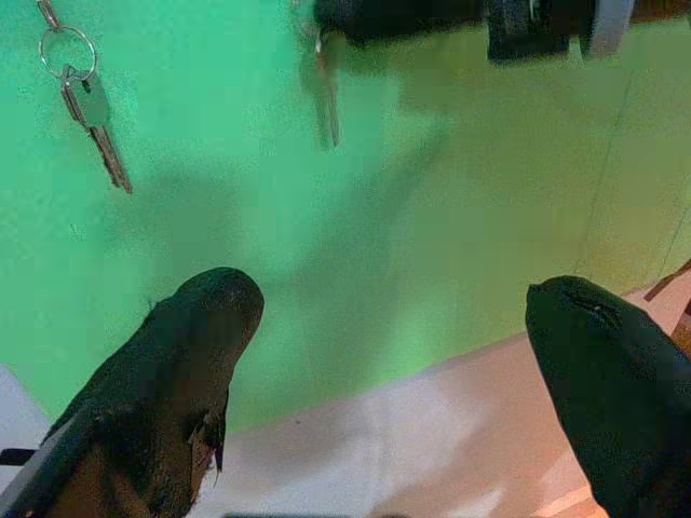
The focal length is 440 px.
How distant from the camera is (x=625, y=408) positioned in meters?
0.066

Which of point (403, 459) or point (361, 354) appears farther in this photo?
point (403, 459)

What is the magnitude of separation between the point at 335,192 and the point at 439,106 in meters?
0.075

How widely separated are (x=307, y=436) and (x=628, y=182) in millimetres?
334

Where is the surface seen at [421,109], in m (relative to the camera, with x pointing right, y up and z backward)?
(0.039, 0.082, -0.241)

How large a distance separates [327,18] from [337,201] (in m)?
0.098

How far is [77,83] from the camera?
17.8cm

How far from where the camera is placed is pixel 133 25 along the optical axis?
0.177 meters

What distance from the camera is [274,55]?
0.202 meters

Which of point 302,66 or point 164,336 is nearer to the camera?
point 164,336

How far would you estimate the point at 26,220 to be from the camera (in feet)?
0.665

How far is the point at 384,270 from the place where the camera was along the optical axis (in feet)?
0.979

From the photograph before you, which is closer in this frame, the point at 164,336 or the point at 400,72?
the point at 164,336

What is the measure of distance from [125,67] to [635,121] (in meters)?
0.319

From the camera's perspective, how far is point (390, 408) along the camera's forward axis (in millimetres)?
401

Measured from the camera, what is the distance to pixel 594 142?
30.2cm

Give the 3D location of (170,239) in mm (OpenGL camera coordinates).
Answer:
(-95, 10, -232)

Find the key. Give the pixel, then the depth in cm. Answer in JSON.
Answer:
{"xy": [332, 99], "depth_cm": 22.2}
